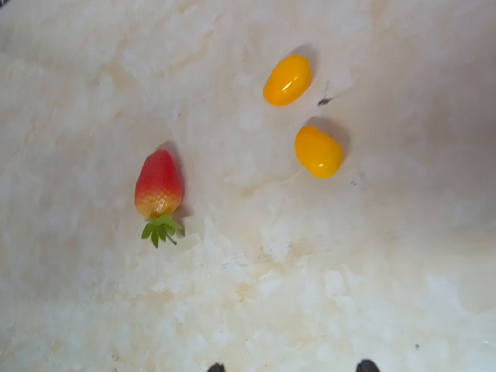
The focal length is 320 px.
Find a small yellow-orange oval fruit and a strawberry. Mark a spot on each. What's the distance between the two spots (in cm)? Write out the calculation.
Small yellow-orange oval fruit: pixel (288, 81), depth ~ 22.3 cm
Strawberry: pixel (158, 188), depth ~ 26.2 cm
Gap in the image plane ~ 12.7 cm
Depth gap = 26.2 - 22.3 = 3.9 cm
Straight-line distance = sqrt(gap in the image plane**2 + depth gap**2) = sqrt(12.7**2 + 3.9**2) = 13.3 cm
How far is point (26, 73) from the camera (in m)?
0.451
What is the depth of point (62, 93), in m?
0.400
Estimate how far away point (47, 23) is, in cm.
43.5
